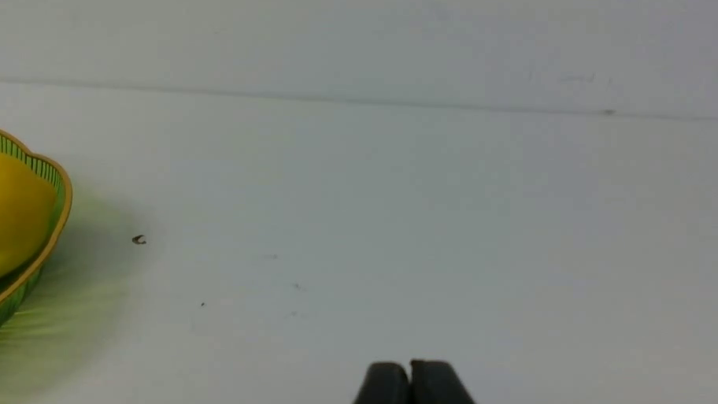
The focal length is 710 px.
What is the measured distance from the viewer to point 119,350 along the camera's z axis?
0.340 metres

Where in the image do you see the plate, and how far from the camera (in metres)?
(45,249), 0.342 metres

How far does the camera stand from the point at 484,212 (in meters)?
0.452

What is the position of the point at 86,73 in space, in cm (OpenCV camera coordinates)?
(-21.7, -10.2, 58.6)

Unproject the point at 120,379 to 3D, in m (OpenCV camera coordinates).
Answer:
(-0.107, 0.080, 0.325)

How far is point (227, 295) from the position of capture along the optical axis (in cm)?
37.6

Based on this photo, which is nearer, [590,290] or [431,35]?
[590,290]

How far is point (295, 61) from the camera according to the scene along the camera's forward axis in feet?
1.866

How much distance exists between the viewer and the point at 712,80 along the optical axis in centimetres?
55.4

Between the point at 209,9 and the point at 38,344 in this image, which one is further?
the point at 209,9

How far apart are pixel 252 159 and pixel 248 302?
0.151 metres

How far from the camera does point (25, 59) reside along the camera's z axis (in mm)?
584

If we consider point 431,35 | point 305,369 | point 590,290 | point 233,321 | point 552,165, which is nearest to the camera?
point 305,369

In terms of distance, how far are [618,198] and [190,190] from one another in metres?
0.281

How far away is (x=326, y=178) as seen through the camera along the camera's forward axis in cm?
48.0

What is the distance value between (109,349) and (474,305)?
0.183 metres

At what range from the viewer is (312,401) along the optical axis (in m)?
0.317

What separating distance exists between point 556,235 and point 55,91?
403 millimetres
